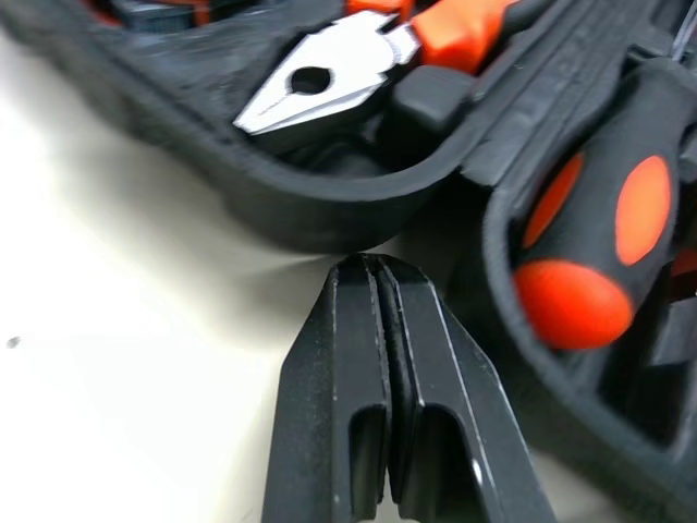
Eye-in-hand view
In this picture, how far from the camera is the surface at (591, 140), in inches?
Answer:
4 in
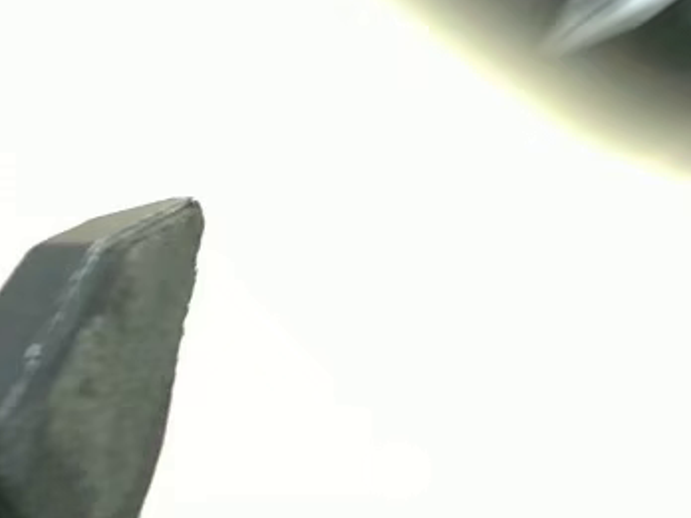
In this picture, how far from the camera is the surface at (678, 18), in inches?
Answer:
7 in
